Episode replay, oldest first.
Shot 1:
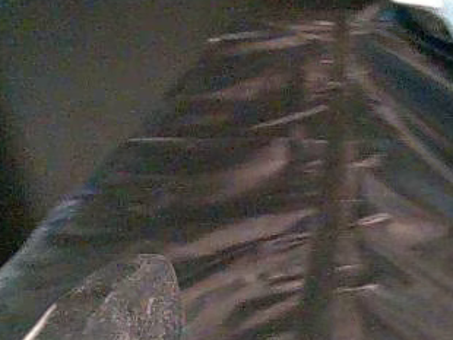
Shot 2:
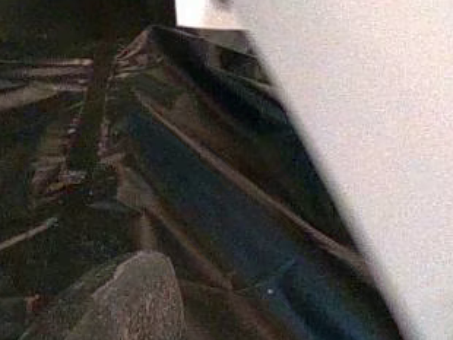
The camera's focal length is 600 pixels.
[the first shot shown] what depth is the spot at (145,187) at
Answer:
36.3 centimeters
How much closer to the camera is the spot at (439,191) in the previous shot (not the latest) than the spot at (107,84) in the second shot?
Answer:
14.6 centimeters
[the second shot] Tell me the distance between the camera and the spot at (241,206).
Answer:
31.9 centimeters
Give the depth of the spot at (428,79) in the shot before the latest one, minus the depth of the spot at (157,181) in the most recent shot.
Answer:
11.8 centimeters
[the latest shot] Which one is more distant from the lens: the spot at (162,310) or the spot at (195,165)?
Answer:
The spot at (195,165)
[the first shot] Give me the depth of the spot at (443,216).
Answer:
30.7 centimeters
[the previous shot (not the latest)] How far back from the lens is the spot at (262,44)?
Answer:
59.4 centimeters
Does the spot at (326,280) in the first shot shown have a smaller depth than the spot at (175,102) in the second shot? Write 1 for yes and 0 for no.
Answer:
1
